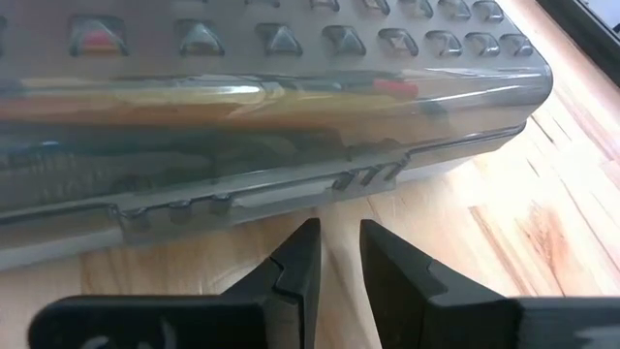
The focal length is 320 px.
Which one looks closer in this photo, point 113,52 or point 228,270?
point 113,52

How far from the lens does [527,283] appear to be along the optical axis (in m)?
0.140

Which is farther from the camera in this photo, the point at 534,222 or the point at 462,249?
the point at 534,222

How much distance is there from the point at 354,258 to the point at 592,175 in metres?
0.183

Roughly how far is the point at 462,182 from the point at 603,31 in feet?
0.868

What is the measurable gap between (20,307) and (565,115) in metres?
0.310

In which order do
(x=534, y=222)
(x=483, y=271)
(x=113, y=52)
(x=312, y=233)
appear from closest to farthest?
(x=113, y=52), (x=312, y=233), (x=483, y=271), (x=534, y=222)

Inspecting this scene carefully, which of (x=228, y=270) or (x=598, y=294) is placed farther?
(x=598, y=294)

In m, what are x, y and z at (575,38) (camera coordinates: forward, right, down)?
(0.302, 0.257, -0.135)

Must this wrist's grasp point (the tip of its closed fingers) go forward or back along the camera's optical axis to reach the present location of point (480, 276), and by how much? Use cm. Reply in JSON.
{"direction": "forward", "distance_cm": 2.5}

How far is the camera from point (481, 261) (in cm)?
13.8

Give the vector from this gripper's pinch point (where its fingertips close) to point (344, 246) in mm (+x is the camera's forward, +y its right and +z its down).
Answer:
(14, 3, 9)

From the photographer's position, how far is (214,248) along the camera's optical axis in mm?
110

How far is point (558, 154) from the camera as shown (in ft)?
0.652

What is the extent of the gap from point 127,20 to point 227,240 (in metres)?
0.073

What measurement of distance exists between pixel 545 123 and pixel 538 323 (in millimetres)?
229

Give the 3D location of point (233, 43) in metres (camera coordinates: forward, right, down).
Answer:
(0.078, -0.019, -0.033)

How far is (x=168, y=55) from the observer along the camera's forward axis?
0.071 meters

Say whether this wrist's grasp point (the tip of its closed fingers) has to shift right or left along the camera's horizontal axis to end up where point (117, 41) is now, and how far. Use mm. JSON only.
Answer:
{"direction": "left", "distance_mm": 53}

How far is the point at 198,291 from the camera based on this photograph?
0.100 m

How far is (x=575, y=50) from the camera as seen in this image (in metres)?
0.294

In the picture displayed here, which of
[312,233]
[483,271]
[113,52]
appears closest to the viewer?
[113,52]

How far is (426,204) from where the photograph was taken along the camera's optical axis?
5.71 inches

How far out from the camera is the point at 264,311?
0.115 ft

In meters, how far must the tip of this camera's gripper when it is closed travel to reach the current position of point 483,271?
0.073

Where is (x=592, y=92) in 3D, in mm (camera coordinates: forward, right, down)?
(259, 234, -71)

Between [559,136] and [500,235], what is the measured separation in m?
0.113
